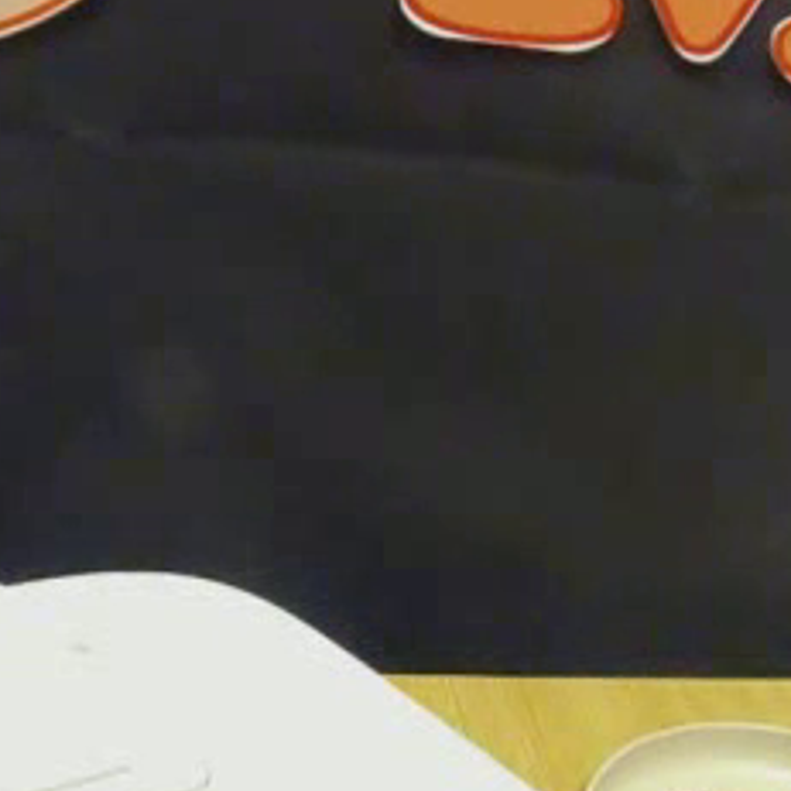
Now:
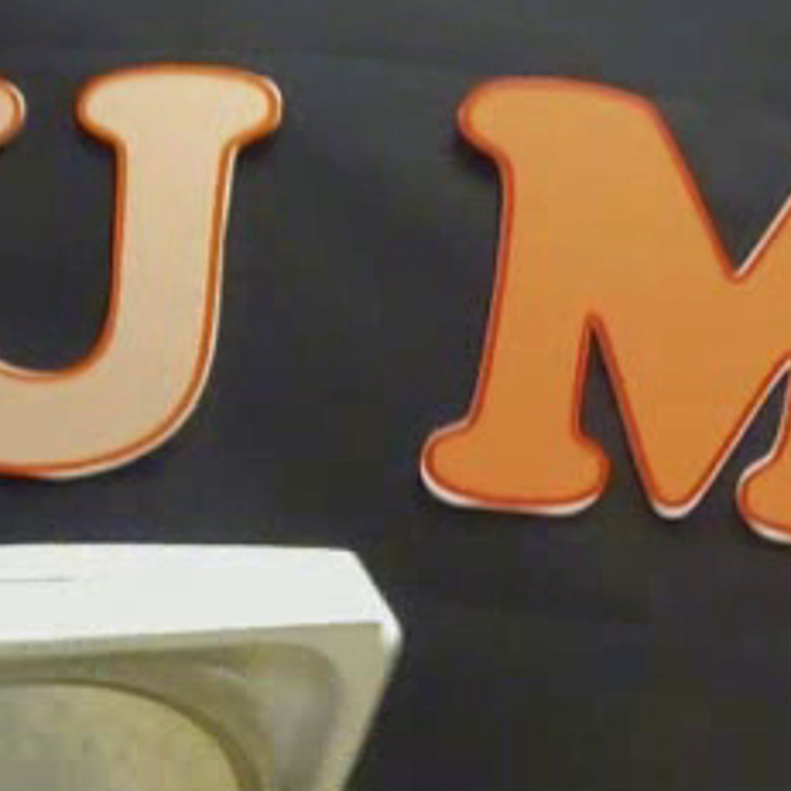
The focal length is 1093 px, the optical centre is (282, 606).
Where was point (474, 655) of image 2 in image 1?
[471, 214]
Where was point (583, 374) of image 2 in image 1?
out of view
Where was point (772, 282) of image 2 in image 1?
out of view
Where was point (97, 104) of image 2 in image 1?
out of view
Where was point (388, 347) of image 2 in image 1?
out of view
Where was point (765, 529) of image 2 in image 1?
out of view
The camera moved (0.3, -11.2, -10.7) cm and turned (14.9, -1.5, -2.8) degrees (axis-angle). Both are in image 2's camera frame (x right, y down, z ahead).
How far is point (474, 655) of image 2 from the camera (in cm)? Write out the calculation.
In image 1: (471, 214)
Lens distortion: too large to triangulate
Depth: about 69.7 cm
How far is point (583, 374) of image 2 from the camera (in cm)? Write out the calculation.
In image 1: out of view, so can't triangulate
Depth: about 65.3 cm
